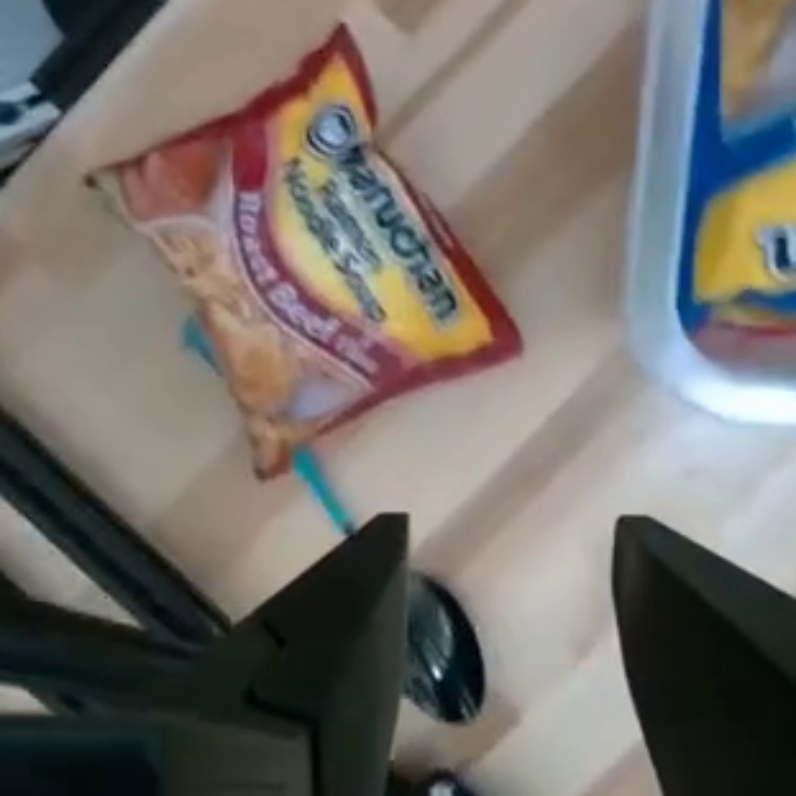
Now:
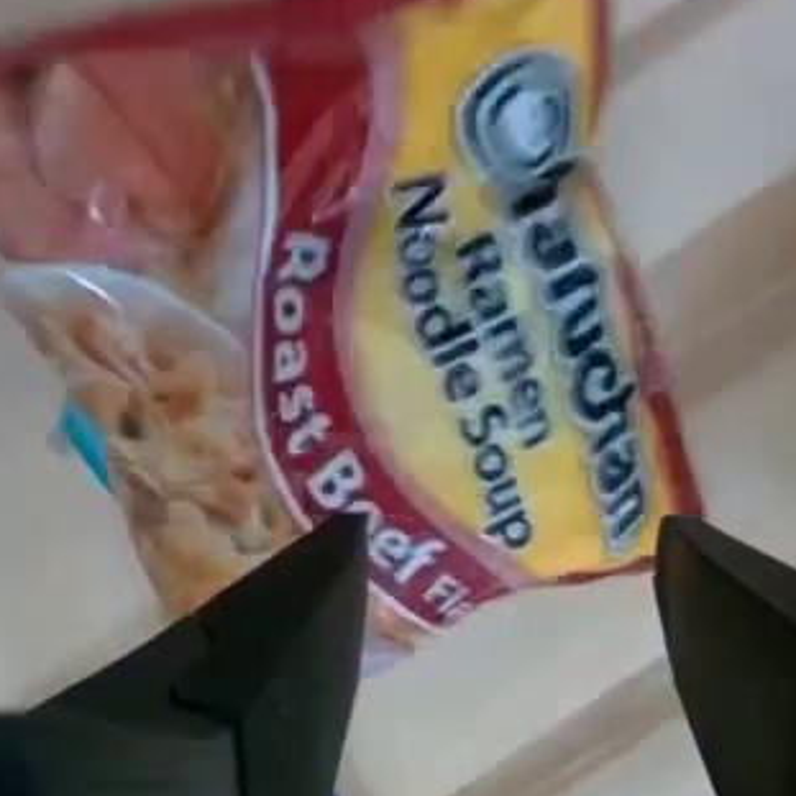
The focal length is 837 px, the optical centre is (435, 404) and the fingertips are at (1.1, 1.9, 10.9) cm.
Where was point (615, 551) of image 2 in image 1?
[443, 327]
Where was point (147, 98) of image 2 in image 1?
[183, 158]
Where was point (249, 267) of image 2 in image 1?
[225, 206]
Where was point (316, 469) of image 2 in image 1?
[272, 290]
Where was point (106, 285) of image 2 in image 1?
[174, 222]
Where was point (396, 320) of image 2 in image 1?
[295, 221]
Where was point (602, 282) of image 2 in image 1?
[395, 194]
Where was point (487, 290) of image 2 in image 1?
[336, 204]
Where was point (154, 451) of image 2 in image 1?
[201, 282]
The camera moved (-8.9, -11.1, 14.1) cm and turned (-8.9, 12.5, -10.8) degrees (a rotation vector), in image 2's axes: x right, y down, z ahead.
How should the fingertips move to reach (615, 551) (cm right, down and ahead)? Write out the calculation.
In image 1: (443, 327)
Lens distortion: small
Without the rotation = (443, 327) rotated by (8.9, -12.5, 10.8) degrees = (284, 175)
Shift in y = 175 - 551 = -376 px
Pixels from centre = 175 - 404 = -229 px
Depth = (focal length × move down - pixels from centre × move ahead) / shift = (837 × (-11.1) - (-229) × 14.1) / (-376) = (-9290.7 - (-3228.9)) / (-376) = -6061.8 / (-376) = 16.1 cm
Right of the camera = (x - centre x) × depth / focal length = (615 - 435) × 16.1 / 837 = 3.5 cm
Down from the camera = (y - centre y) × depth / focal length = (551 - 404) × 16.1 / 837 = 2.8 cm
Offset = (right, down, depth) - fingertips = (3.5, 2.8, 16.1) - (1.1, 1.9, 10.9) = (2.4, 0.9, 5.2) cm
Between the fingers? no
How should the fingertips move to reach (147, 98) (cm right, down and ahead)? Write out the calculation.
In image 1: (183, 158)
Lens distortion: small
Without the rotation = (183, 158) rotated by (8.9, -12.5, 10.8) degrees = (16, -93)
Shift in y = -93 - 98 = -191 px
Pixels from centre = -93 - 404 = -497 px
Depth = (focal length × move down - pixels from centre × move ahead) / shift = (837 × (-11.1) - (-497) × 14.1) / (-191) = (-9290.7 - (-7007.7)) / (-191) = -2283 / (-191) = 12.0 cm
Right of the camera = (x - centre x) × depth / focal length = (147 - 435) × 12.0 / 837 = -4.1 cm
Down from the camera = (y - centre y) × depth / focal length = (98 - 404) × 12.0 / 837 = -4.4 cm
Offset = (right, down, depth) - fingertips = (-4.1, -4.4, 12.0) - (1.1, 1.9, 10.9) = (-5.2, -6.3, 1.1) cm
Between the fingers? no
